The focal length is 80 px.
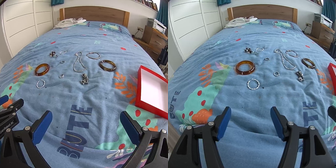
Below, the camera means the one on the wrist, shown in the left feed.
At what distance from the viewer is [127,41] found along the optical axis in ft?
2.221

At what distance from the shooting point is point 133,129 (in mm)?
61

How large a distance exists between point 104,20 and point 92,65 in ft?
5.419

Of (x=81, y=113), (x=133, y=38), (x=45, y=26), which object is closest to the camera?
(x=81, y=113)

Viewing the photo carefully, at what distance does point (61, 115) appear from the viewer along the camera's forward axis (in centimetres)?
20.6

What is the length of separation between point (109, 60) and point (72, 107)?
288 mm

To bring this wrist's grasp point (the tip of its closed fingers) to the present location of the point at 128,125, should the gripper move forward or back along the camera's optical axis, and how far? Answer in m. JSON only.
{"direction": "back", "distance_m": 0.054}

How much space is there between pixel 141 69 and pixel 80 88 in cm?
29.9

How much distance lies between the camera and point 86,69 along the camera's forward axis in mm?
321

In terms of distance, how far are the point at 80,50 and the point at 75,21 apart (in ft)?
4.066

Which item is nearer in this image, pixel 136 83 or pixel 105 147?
pixel 105 147

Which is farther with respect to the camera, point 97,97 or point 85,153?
point 97,97

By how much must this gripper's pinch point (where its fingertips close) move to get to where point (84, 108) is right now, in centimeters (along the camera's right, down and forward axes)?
(-0.4, 2.7, 9.1)

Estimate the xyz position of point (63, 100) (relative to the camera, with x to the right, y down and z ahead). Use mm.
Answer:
(-62, 50, 234)

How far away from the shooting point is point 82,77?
29.3 centimetres

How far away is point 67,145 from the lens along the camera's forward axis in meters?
0.156

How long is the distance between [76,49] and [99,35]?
1.448ft

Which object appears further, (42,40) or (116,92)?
(42,40)

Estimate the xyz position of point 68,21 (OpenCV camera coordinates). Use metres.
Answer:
(-0.314, -1.210, 1.163)

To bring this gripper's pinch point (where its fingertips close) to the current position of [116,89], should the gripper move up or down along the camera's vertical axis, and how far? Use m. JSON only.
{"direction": "up", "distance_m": 0.027}

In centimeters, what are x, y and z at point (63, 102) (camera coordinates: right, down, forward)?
(-6.3, 5.4, 23.1)

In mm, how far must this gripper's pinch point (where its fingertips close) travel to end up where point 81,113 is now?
92

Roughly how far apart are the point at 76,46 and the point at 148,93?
1.564 feet

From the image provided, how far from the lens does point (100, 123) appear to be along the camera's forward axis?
0.189 metres

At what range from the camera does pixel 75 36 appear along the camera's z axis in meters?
0.661

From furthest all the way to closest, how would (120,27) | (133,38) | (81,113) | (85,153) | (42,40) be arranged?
1. (133,38)
2. (120,27)
3. (42,40)
4. (81,113)
5. (85,153)

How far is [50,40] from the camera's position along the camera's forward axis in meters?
0.621
